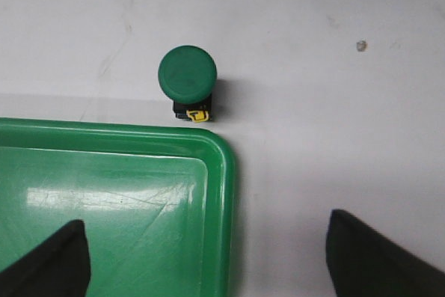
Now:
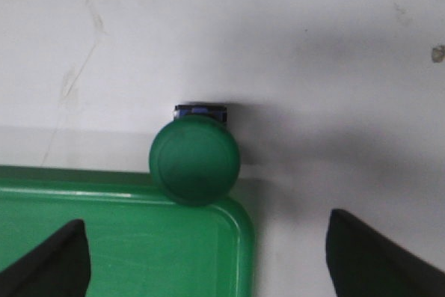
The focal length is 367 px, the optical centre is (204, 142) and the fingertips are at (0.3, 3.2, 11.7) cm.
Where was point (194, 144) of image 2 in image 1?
[187, 58]
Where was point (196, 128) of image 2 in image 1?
[188, 49]
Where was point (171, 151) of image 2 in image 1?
[172, 63]
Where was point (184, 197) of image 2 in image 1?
[180, 93]
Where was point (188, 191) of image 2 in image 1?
[182, 89]
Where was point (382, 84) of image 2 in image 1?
[324, 65]
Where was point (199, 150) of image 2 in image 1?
[190, 63]
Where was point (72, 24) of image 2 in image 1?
[110, 29]
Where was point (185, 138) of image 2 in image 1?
[181, 55]
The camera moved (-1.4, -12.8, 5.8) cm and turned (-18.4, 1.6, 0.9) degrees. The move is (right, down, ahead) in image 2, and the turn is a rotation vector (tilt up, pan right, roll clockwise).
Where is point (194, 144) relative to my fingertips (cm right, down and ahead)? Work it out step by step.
In image 1: (187, 58)
Lens distortion: small
With the camera's turn undone = (187, 58) rotated by (18.4, -1.6, -0.9) degrees = (171, -81)
Shift in y = -81 − 144 = -225 px
Pixels from centre = -81 − 142 = -223 px
Depth = (focal length × move down − pixels from centre × move ahead) ÷ shift = (367 × (-12.8) − (-223) × 5.8) ÷ (-225) = (-4697.6 − (-1293.4)) ÷ (-225) = -3404.2 ÷ (-225) = 15.1 cm
Right of the camera = (x − centre x) × depth ÷ focal length = (194 − 204) × 15.1 ÷ 367 = -0.4 cm
Down from the camera = (y − centre y) × depth ÷ focal length = (144 − 142) × 15.1 ÷ 367 = 0.1 cm
From the fingertips = (right, down, depth) − fingertips = (-0.4, 0.1, 15.1) − (0.3, 3.2, 11.7) = (-0.7, -3.1, 3.4) cm
Between the fingers? no
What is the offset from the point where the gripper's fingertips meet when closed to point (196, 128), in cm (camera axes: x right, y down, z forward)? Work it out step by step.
In image 1: (188, 49)
Lens distortion: small
With the camera's turn undone = (188, 49) rotated by (18.4, -1.6, -0.9) degrees = (172, -93)
Shift in y = -93 − 128 = -221 px
Pixels from centre = -93 − 142 = -235 px
Depth = (focal length × move down − pixels from centre × move ahead) ÷ shift = (367 × (-12.8) − (-235) × 5.8) ÷ (-221) = (-4697.6 − (-1363)) ÷ (-221) = -3334.6 ÷ (-221) = 15.1 cm
Right of the camera = (x − centre x) × depth ÷ focal length = (196 − 204) × 15.1 ÷ 367 = -0.3 cm
Down from the camera = (y − centre y) × depth ÷ focal length = (128 − 142) × 15.1 ÷ 367 = -0.6 cm
From the fingertips = (right, down, depth) − fingertips = (-0.3, -0.6, 15.1) − (0.3, 3.2, 11.7) = (-0.6, -3.8, 3.4) cm
Between the fingers? no
